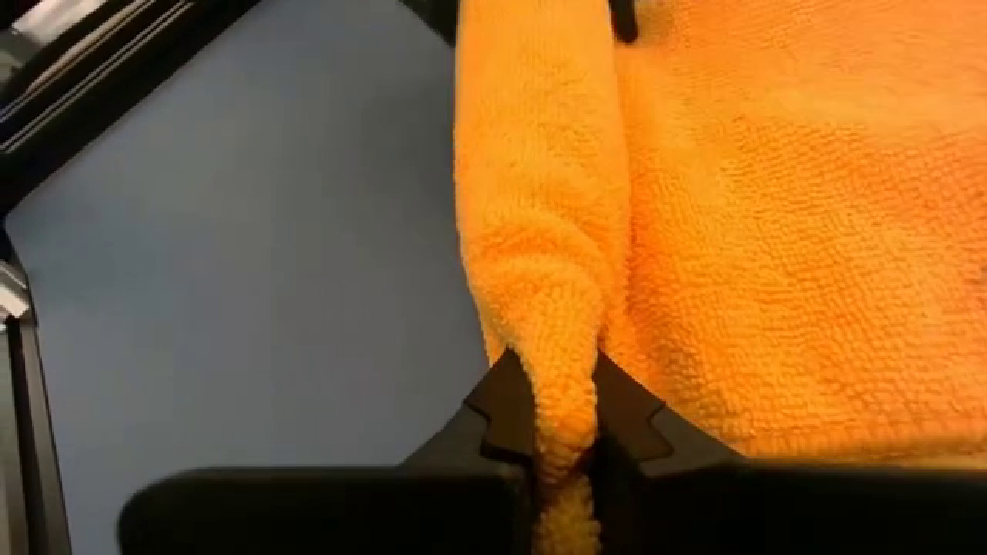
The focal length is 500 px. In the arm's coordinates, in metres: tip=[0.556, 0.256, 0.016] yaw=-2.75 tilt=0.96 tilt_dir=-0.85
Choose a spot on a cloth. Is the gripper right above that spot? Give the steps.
Cloth: pixel (538, 309)
Spot straight below the gripper: (547, 365)
Error right in the image ~ 0.006 m
Error up in the image ~ 0.003 m
Image right, in the arm's axes = (cos(yaw), sin(yaw)) = (cos(-2.75), sin(-2.75)) = (-0.924, -0.382)
Image up, in the arm's axes = (-sin(yaw), cos(yaw)) = (0.382, -0.924)
Move = error right * image right + error up * image up = 0.006 * (-0.924, -0.382) + 0.003 * (0.382, -0.924) = (-0.004, -0.005) m
Goal = tip + move = (0.556, 0.256) + (-0.004, -0.005) = (0.552, 0.251) m
Distance to move = sqrt((-0.004)**2 + (-0.005)**2) = 0.006 m
Lined up (within 0.02 m)? 0.006 < 0.02, so yes
